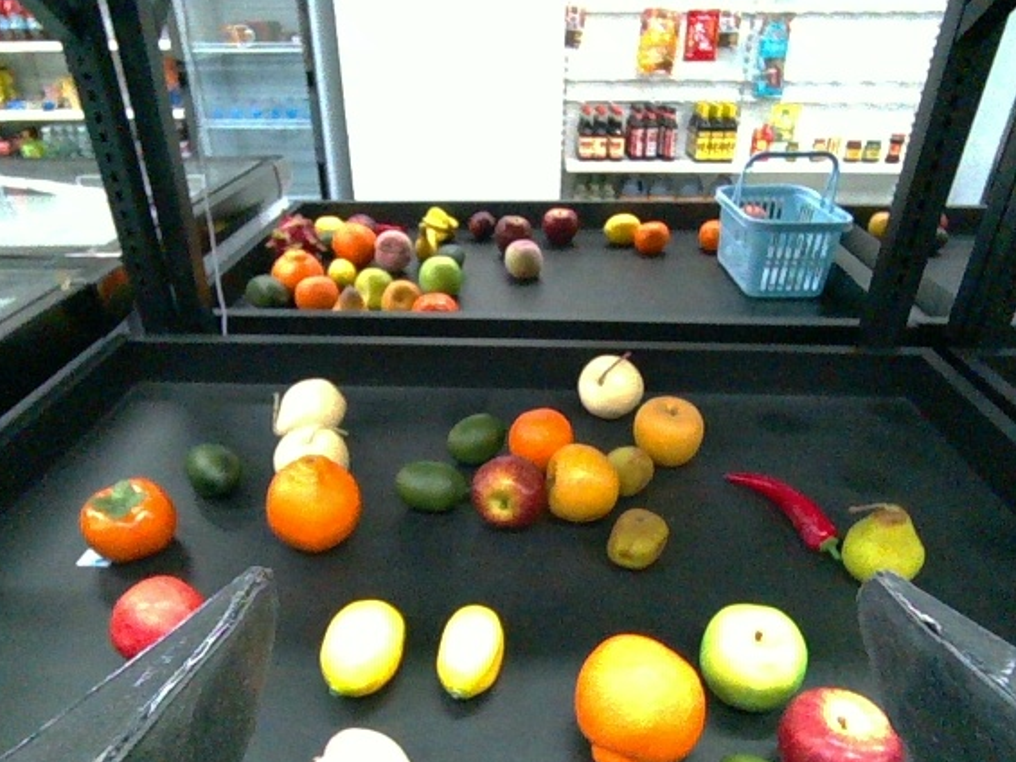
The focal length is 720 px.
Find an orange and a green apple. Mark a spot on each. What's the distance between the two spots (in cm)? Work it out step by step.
Orange: pixel (641, 705), depth ≈ 50.6 cm
Green apple: pixel (752, 651), depth ≈ 57.0 cm
Difference across the image ≈ 10.3 cm
Depth difference = 57.0 - 50.6 = 6.4 cm
Distance = sqrt(difference across the image^2 + depth difference^2) = sqrt(10.3^2 + 6.4^2) = 12.1 cm
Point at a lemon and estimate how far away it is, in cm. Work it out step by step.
Position in the image: (362, 651)
Edges: (355, 695), (368, 599)
Size in pixels = sqrt((368 - 355)^2 + (695 - 599)^2) = 97 px
Physical size ≈ 7.9 cm
Distance from the camera = focal length * physical size / size in pixels = 720 * 7.9 / 97 = 58.6 cm
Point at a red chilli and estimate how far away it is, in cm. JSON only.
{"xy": [817, 531], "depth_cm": 74.9}
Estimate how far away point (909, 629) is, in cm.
9.0
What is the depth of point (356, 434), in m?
0.951
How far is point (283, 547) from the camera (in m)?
0.758
